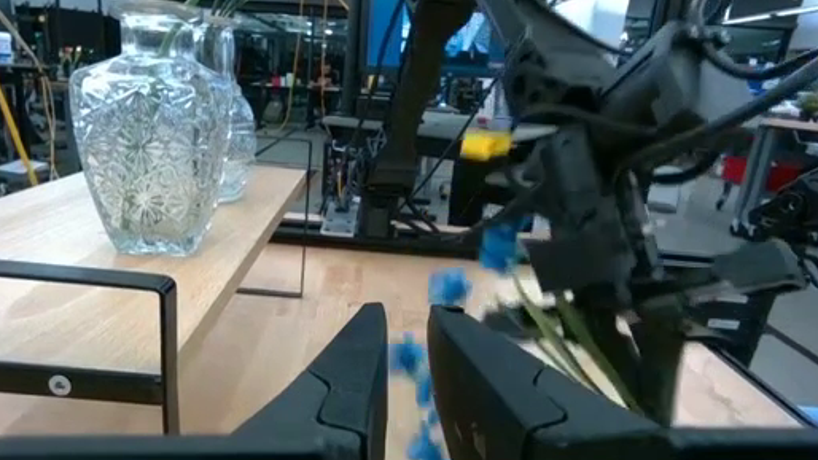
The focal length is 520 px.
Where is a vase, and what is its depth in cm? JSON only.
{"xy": [148, 97], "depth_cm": 24.4}
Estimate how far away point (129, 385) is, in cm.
17.3
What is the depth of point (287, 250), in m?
0.745
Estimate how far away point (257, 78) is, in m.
4.031
